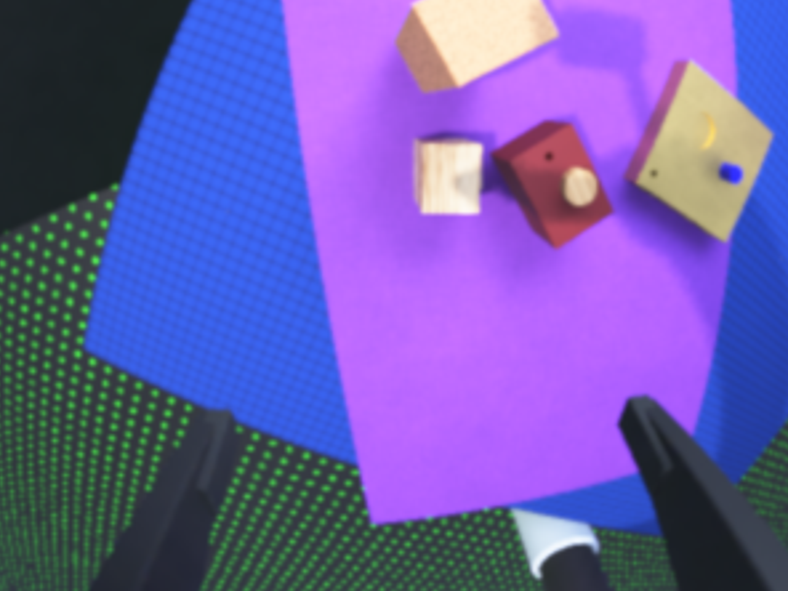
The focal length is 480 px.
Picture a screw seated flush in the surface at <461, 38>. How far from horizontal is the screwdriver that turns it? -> roughly 90°
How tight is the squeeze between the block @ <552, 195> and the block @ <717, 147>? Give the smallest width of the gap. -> roughly 4 cm
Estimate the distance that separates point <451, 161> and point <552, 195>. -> roughly 7 cm
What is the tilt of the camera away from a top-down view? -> roughly 23°
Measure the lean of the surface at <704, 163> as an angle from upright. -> roughly 89°
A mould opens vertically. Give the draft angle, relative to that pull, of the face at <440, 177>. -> roughly 90°
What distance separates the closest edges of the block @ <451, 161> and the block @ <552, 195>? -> roughly 2 cm
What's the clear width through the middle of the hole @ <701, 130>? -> roughly 3 cm
